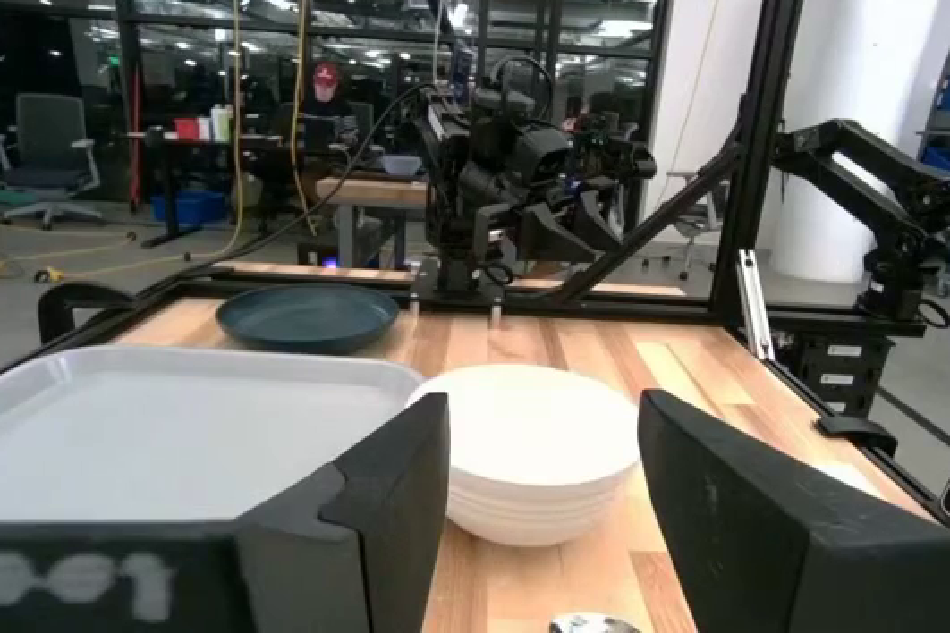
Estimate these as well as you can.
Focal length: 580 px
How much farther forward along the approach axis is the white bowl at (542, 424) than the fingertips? 26.2 centimetres
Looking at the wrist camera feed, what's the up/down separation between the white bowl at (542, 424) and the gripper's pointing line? down 15.6 centimetres
